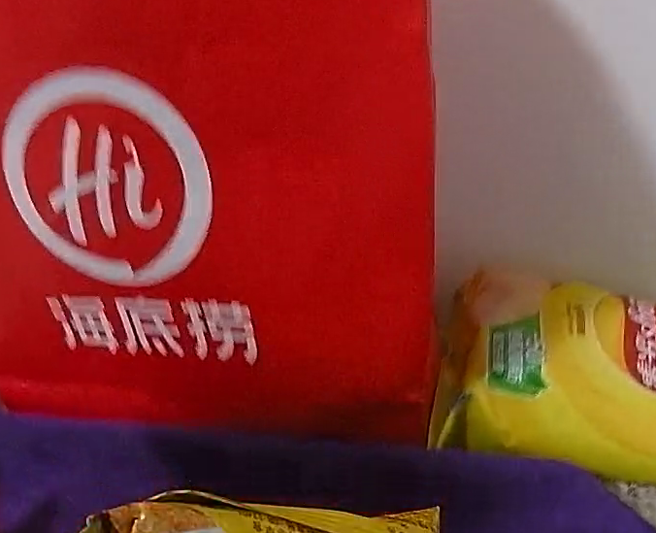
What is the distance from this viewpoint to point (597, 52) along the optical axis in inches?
10.78

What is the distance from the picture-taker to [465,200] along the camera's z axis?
0.326 m

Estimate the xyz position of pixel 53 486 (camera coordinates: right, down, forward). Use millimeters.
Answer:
(-141, 107, 267)

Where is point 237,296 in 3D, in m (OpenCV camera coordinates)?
(-0.033, 0.011, 0.217)

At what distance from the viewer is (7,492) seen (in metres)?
0.267

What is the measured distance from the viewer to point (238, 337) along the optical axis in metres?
0.226

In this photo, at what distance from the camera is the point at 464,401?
25.1 centimetres

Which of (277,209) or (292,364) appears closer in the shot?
(277,209)

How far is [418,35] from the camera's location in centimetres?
15.2

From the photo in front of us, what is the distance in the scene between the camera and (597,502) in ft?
0.681

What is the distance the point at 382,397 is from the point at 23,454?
0.190 m

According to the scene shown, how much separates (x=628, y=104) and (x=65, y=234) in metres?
0.277

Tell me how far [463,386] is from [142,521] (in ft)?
0.636

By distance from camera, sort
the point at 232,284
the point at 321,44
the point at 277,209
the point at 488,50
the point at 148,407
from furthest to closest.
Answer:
the point at 488,50
the point at 148,407
the point at 232,284
the point at 277,209
the point at 321,44

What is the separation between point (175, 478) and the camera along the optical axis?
0.850 feet

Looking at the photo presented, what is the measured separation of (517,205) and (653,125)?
0.303ft

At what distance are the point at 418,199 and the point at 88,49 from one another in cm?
11.3

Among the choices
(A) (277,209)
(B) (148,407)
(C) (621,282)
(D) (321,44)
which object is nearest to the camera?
(D) (321,44)

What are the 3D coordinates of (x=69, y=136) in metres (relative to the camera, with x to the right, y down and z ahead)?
(-0.086, -0.049, 0.190)

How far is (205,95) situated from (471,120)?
6.72 inches

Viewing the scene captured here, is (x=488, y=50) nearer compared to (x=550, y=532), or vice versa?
(x=550, y=532)

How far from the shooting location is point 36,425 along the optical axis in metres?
0.267
